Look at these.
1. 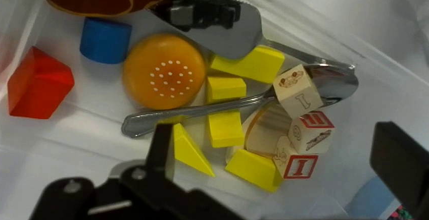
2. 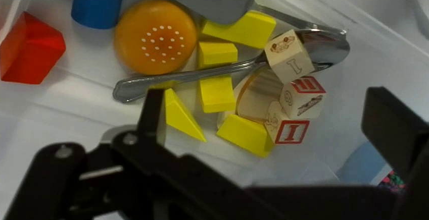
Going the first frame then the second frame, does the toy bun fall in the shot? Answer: No
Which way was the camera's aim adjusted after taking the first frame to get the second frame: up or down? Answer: Down
